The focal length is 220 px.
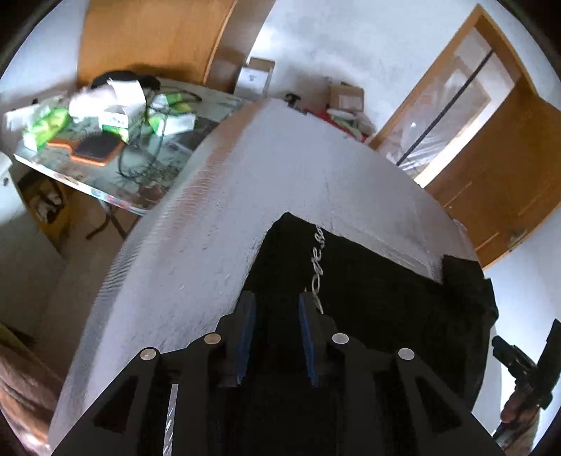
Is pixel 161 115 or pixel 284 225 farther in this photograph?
pixel 161 115

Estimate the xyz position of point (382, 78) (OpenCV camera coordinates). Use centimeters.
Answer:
(62.8, -99.5, 92.8)

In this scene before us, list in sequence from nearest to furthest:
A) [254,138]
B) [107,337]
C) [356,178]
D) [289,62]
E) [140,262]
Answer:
[107,337], [140,262], [254,138], [356,178], [289,62]

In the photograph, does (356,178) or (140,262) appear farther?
(356,178)

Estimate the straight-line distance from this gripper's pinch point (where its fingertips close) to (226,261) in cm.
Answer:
6.4

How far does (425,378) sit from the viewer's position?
5.2 cm

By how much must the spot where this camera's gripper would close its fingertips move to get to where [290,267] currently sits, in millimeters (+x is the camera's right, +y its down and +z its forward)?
(9, -14, 42)

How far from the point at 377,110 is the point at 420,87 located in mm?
366

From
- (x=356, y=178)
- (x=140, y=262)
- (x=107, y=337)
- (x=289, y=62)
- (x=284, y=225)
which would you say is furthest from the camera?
(x=289, y=62)

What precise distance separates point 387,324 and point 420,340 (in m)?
0.063

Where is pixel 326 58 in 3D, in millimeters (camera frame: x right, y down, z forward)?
(278, -1071, 913)

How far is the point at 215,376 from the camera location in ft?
0.218

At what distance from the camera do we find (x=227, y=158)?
0.804 feet

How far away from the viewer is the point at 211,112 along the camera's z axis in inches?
21.25

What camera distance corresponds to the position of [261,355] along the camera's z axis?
0.126 meters

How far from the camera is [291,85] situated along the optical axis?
1.081m

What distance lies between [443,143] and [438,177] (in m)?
0.343

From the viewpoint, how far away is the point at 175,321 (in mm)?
132

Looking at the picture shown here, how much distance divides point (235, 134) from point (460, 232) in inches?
29.45

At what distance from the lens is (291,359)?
0.132 m

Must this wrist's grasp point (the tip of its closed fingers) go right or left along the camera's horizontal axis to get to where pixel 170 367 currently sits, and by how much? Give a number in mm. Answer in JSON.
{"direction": "left", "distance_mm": 43}

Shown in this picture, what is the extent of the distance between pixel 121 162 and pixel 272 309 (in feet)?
1.366

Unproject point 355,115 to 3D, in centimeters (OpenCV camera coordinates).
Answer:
(42.2, -70.2, 101.5)

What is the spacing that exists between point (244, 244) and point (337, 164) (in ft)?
0.812

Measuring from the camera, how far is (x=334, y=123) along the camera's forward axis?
1.013 m

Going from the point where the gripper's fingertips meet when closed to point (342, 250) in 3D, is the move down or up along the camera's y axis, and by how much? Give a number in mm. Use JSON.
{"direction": "up", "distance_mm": 26}

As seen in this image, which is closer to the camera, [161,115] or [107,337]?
[107,337]
